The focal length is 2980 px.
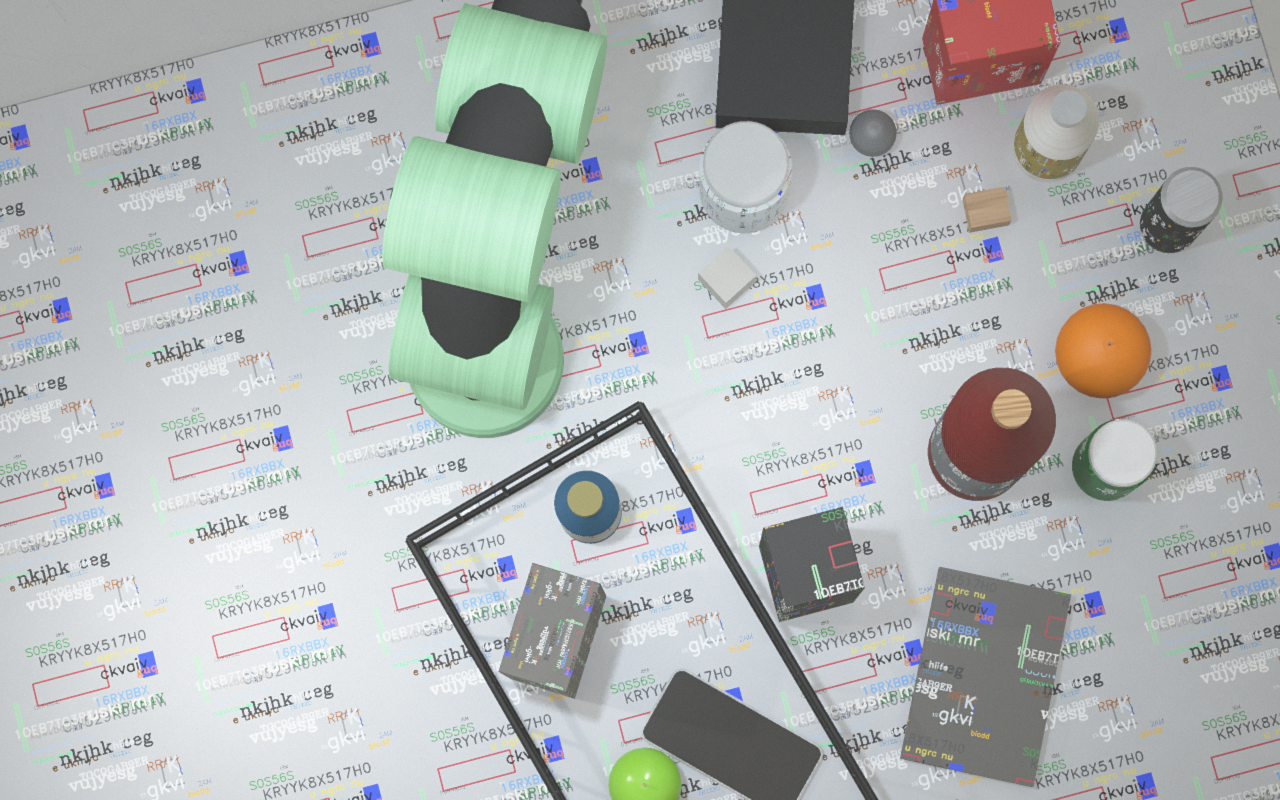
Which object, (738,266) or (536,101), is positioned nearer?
(536,101)

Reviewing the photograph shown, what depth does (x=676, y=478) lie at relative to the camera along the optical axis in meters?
2.67

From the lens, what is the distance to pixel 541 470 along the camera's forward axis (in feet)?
8.76

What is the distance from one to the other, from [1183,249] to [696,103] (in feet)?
1.51

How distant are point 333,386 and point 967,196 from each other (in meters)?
0.60

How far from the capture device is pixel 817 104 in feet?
8.74

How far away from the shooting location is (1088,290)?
2.69 meters

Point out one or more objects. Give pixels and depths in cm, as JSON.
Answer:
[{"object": "cube", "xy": [727, 277], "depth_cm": 266.0}, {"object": "jar", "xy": [1114, 459], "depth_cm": 255.3}]

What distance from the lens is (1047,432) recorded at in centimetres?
242.6

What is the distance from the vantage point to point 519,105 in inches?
92.72

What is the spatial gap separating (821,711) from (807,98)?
548 millimetres

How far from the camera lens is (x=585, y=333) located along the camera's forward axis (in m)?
2.69

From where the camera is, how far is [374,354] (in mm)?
2695

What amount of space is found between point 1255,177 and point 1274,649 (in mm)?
427

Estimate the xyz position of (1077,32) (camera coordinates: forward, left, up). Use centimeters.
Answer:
(272.0, -40.0, 33.6)

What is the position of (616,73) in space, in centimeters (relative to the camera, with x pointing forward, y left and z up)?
(272.4, 2.2, 29.9)

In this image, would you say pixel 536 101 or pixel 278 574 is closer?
pixel 536 101
